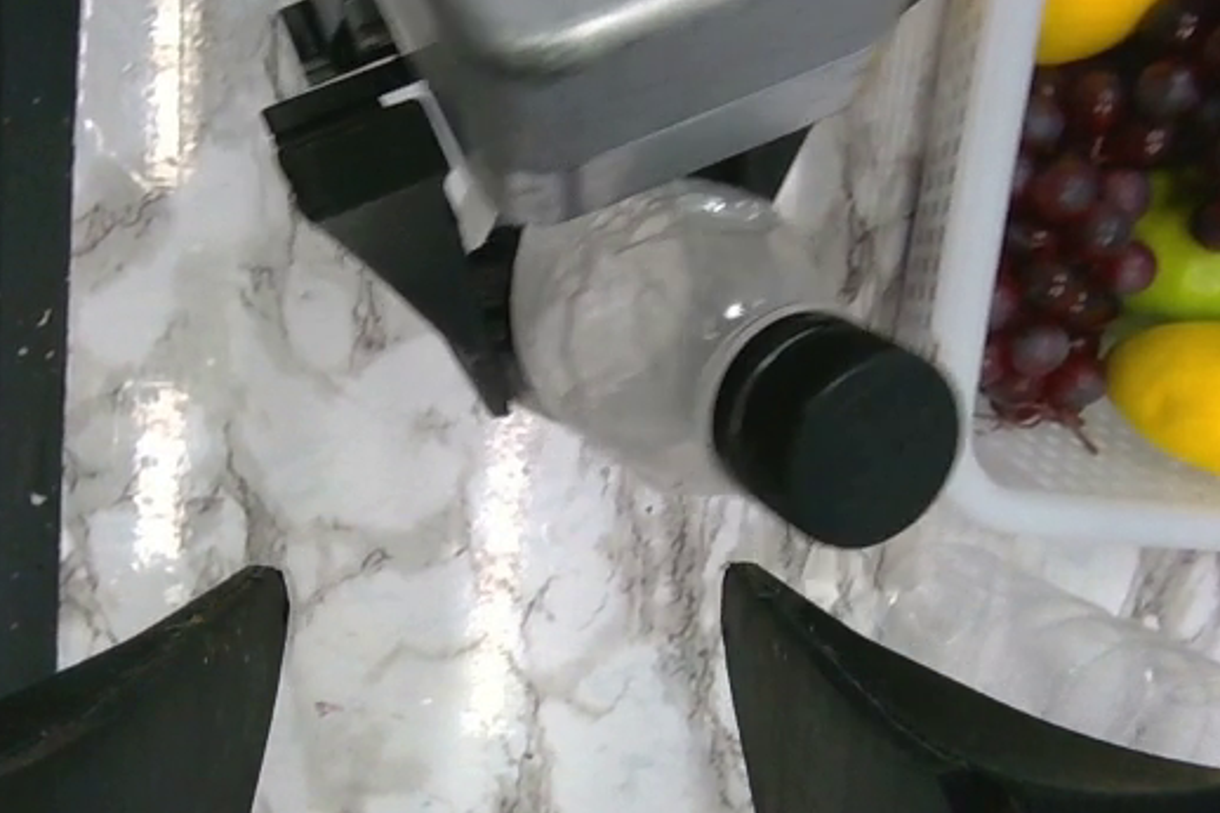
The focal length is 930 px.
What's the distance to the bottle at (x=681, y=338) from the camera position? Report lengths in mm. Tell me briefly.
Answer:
In this image, the depth of the bottle at (x=681, y=338) is roughly 149 mm.
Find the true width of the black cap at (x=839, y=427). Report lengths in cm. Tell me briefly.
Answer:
The black cap at (x=839, y=427) is approximately 3.3 cm in width.
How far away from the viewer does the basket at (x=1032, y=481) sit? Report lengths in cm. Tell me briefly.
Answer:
Along the camera's viewing axis, the basket at (x=1032, y=481) is 31.0 cm out.
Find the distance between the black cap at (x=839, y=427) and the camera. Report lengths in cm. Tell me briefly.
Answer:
Looking through the camera, the black cap at (x=839, y=427) is about 11.9 cm away.
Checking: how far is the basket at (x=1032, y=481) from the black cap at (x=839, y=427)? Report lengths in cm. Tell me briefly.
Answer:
distance from the basket at (x=1032, y=481) to the black cap at (x=839, y=427) is roughly 23.1 cm
